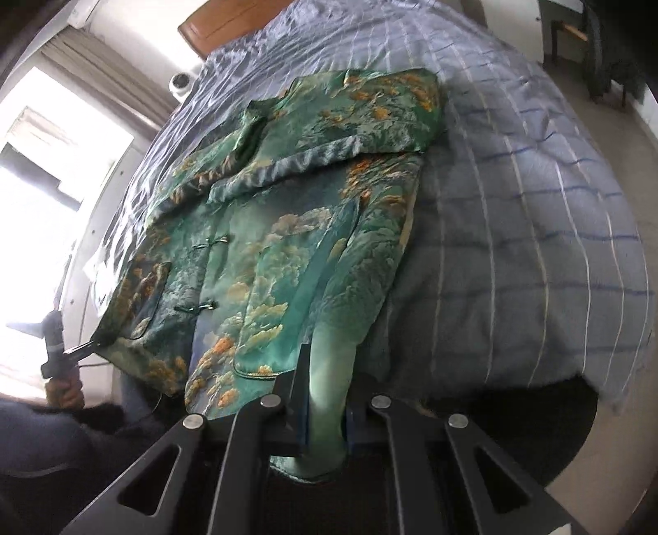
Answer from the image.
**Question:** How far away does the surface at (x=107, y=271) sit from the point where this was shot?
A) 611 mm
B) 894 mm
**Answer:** A

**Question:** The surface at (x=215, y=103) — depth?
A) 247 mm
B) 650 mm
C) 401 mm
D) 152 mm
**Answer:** B

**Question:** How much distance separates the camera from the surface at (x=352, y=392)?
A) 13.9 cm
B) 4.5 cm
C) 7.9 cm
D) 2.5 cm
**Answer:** C

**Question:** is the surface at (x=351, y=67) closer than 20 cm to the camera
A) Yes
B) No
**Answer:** B

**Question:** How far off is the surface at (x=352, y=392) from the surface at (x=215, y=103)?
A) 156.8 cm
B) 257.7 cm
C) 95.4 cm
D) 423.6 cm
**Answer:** C

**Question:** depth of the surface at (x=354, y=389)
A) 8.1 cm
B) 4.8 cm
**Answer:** A

